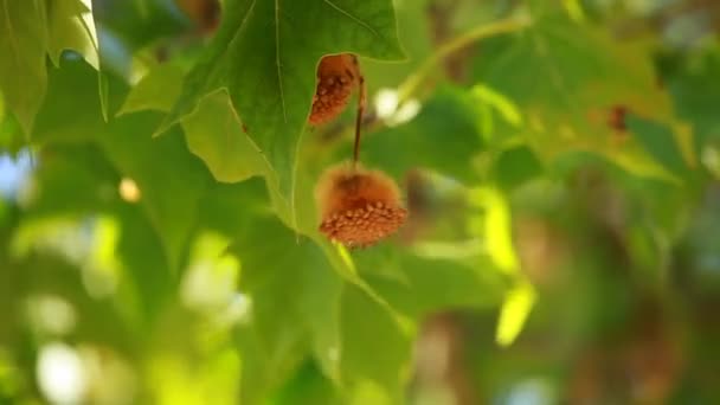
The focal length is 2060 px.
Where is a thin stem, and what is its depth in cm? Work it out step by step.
Position in the image: (457, 46)
Edges: (398, 88), (527, 17)
Apparent size = sqrt((527 - 398)^2 + (88 - 17)^2) = 147 px
Real size ≈ 4.8 cm
Depth = focal length * real size / apparent size = 2060 * 4.8 / 147 = 67.3 cm
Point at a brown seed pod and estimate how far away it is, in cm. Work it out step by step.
Position in the image: (358, 205)
Edges: (315, 188), (403, 223)
Apparent size = sqrt((403 - 315)^2 + (223 - 188)^2) = 95 px
Real size ≈ 2.7 cm
Depth = focal length * real size / apparent size = 2060 * 2.7 / 95 = 58.5 cm
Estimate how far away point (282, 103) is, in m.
0.520
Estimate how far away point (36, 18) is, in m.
0.527
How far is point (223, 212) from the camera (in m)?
0.674
